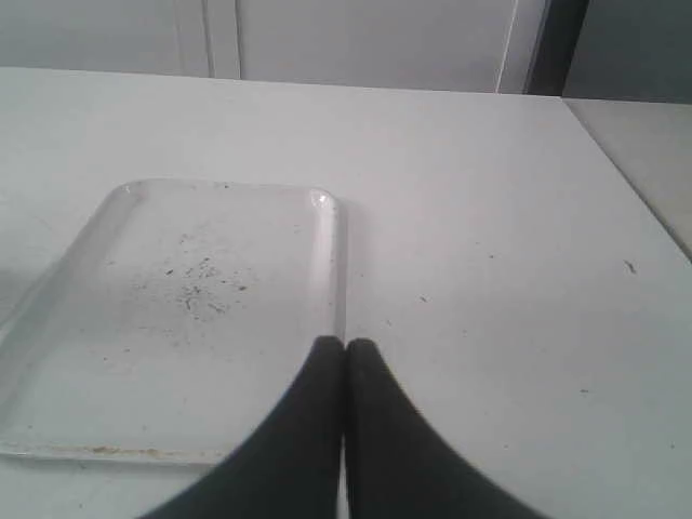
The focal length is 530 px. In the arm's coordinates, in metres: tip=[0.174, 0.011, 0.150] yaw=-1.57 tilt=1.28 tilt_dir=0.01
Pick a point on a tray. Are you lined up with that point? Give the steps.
Tray: pixel (65, 357)
Spot straight below the gripper: below the picture
Offset right in the picture ≈ -0.164 m
Offset up in the picture ≈ 0.135 m
Picture right, in the arm's axes = (cos(yaw), sin(yaw)) = (cos(-1.57), sin(-1.57)) = (0.001, -1.000)
Picture up, in the arm's axes = (-sin(yaw), cos(yaw)) = (1.000, 0.001)
Move = offset right * picture right + offset up * picture up = -0.164 * (0.001, -1.000) + 0.135 * (1.000, 0.001) = (0.135, 0.164) m
New position = tip + move = (0.174, 0.011) + (0.135, 0.164) = (0.309, 0.175) m
Distance to move = sqrt(0.135^2 + 0.164^2) = 0.212 m
Lined up (within 0.02 m)? 0.212 >= 0.02, so no
